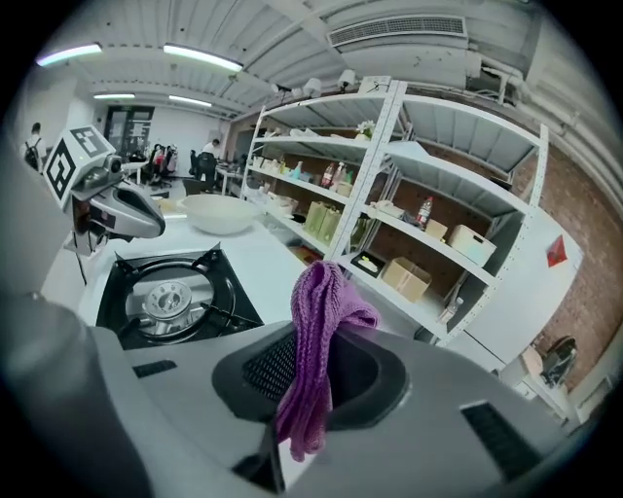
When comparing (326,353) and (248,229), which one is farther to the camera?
(248,229)

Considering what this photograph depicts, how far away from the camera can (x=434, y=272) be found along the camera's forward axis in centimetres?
115.0

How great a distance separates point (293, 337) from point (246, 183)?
7.557 feet

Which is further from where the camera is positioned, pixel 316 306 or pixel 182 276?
pixel 182 276

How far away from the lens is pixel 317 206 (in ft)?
4.031

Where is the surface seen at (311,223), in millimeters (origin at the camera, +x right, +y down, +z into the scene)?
(9, -233, 1304)

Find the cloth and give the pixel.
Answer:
(316, 321)

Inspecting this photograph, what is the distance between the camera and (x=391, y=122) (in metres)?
0.720

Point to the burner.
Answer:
(165, 298)

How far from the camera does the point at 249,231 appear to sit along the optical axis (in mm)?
585

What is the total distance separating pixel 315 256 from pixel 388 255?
0.815 meters

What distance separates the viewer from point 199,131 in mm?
3603

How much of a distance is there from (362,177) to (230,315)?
105.3 centimetres

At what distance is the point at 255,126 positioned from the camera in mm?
2216

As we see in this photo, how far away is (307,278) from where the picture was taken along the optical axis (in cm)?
10.2

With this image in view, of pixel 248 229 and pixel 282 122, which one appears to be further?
pixel 282 122

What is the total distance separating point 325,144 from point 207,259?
4.472 feet

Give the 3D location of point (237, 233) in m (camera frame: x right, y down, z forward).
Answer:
(-0.288, -0.060, 0.539)

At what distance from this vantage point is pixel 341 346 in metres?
0.078
